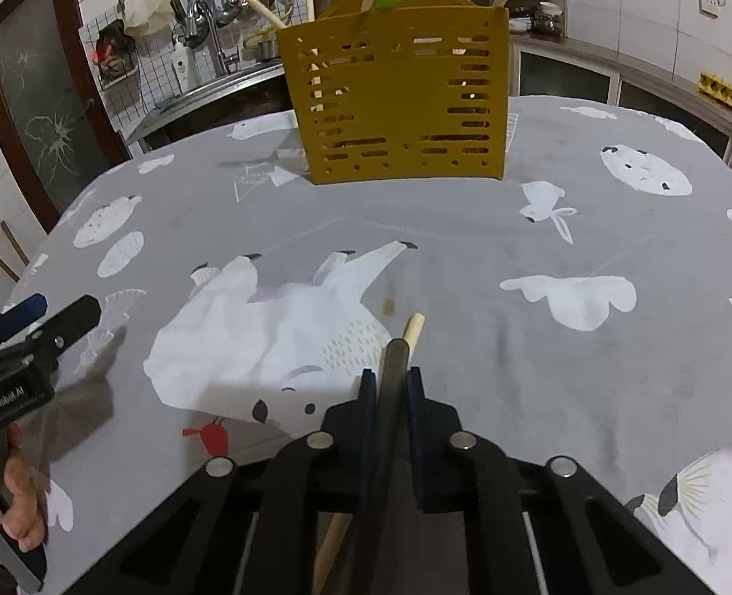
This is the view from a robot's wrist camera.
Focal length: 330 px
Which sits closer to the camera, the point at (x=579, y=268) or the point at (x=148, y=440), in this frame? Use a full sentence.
For the point at (x=579, y=268) versus the point at (x=148, y=440), closer to the camera is the point at (x=148, y=440).
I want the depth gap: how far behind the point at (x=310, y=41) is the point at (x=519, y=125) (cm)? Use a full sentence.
Depth-wise, the point at (x=519, y=125) exceeds the point at (x=310, y=41) by 10.7 centimetres.
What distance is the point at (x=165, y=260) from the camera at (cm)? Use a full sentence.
In camera coordinates, the point at (x=165, y=260) has a depth of 22.3 centimetres.
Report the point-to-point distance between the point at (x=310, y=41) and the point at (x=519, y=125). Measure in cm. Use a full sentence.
As the crow flies, the point at (x=310, y=41) to the point at (x=519, y=125) is 21.7 centimetres.
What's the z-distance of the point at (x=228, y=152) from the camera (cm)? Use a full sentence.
In camera coordinates, the point at (x=228, y=152) has a depth of 33.6 centimetres.
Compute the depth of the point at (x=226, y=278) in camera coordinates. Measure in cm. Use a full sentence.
As far as I can tell, the point at (x=226, y=278) is 19.6 centimetres from the camera.
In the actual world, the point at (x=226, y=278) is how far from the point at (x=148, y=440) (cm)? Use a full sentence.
A straight line from the point at (x=226, y=278) to the point at (x=148, y=440) would be 11.0 centimetres long.
